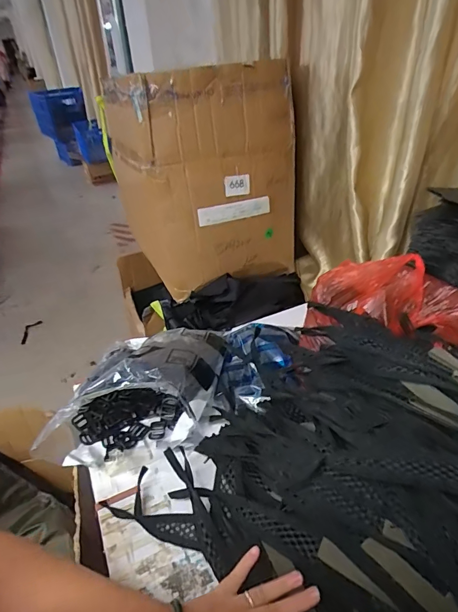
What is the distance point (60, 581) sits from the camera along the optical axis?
1.197ft

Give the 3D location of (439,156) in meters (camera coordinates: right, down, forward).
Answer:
(0.483, -0.342, 0.903)

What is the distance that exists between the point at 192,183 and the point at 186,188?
0.017 m

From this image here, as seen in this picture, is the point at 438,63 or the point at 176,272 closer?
the point at 438,63

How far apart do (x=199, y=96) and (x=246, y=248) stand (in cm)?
41.2

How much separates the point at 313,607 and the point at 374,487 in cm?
13.6

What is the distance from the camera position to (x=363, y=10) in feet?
2.724

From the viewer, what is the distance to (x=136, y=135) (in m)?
1.056

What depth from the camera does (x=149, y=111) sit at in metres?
0.939

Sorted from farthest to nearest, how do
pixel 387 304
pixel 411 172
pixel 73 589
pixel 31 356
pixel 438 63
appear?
pixel 31 356, pixel 411 172, pixel 438 63, pixel 387 304, pixel 73 589

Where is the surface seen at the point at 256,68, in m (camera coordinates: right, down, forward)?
(0.066, -0.562, 0.933)

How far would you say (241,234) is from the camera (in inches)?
43.71

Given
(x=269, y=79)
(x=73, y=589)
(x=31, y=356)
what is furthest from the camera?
(x=31, y=356)

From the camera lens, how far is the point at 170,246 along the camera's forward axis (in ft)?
3.624

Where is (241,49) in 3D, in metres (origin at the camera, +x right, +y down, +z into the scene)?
(0.043, -0.901, 1.383)

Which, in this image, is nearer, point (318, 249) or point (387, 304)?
point (387, 304)

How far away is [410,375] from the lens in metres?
0.476

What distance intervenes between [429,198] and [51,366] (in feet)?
5.876

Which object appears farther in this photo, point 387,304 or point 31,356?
point 31,356

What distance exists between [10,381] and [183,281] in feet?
4.126

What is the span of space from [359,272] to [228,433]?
1.096 feet

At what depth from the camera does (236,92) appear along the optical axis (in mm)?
950

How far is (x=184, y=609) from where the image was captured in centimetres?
39.9
